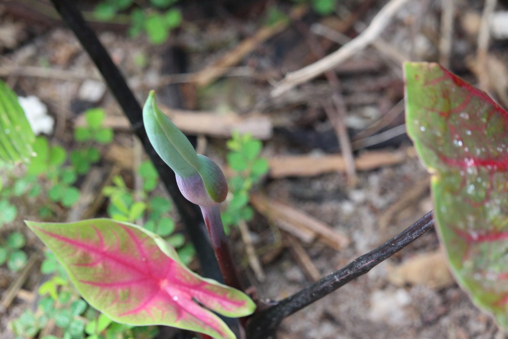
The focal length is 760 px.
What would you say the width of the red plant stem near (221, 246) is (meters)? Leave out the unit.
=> 0.009
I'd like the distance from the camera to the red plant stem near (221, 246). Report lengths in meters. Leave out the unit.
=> 0.440
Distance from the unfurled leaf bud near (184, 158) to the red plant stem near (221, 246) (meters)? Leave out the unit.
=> 0.083
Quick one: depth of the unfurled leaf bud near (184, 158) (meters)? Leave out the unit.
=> 0.374
